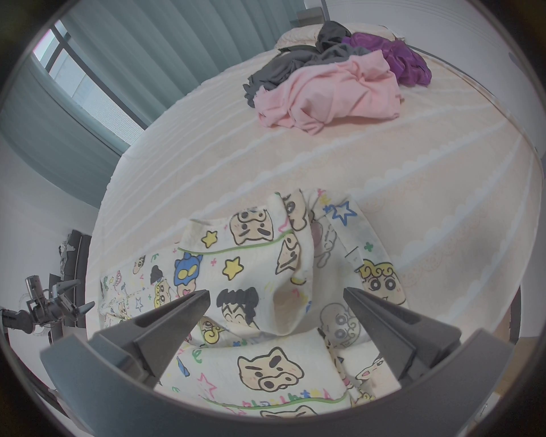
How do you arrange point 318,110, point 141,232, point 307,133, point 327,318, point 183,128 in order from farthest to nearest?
point 183,128 > point 141,232 > point 307,133 > point 318,110 > point 327,318

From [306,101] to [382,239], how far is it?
0.182 m

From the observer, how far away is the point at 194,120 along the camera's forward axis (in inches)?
15.27

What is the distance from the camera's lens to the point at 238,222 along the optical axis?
154 mm

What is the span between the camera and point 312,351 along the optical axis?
8.0 centimetres

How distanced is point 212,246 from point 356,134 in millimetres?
236

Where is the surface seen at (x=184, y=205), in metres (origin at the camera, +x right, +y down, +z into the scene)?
(-0.144, -0.022, 0.221)

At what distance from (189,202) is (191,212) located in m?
0.023

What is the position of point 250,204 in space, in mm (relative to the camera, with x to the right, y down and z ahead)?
(-26, -17, 177)

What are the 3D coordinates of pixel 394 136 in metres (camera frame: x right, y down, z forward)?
(0.169, -0.113, 0.148)

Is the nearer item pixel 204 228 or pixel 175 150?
pixel 204 228

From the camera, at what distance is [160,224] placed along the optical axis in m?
0.230

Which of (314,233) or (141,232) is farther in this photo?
(141,232)

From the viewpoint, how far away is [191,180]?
24.3 centimetres

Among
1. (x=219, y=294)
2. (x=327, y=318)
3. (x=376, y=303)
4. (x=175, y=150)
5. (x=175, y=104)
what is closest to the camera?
(x=376, y=303)

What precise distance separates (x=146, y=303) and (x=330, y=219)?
0.961 ft

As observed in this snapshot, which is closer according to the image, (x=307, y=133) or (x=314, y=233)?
(x=314, y=233)

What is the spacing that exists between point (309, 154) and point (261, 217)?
10.8 cm

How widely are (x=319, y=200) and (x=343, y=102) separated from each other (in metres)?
0.140

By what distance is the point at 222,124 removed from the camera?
11.56 inches

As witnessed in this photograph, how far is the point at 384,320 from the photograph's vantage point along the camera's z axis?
0.049 metres

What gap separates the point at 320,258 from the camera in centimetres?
13.0

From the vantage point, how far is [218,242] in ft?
0.527
